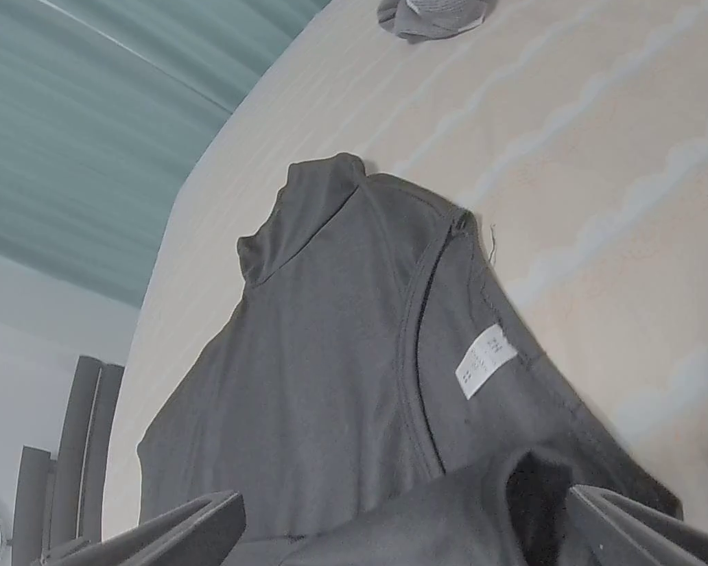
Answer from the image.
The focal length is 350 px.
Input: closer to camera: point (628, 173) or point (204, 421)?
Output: Point (628, 173)
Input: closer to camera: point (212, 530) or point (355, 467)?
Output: Point (212, 530)
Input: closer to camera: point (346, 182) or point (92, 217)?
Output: Point (346, 182)
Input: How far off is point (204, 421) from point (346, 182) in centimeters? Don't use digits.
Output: Twenty-eight centimetres
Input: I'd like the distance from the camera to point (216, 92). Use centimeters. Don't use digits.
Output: One hundred forty-nine centimetres
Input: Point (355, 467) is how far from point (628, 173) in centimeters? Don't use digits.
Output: Twenty-one centimetres
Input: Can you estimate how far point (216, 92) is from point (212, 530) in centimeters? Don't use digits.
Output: One hundred eighty centimetres
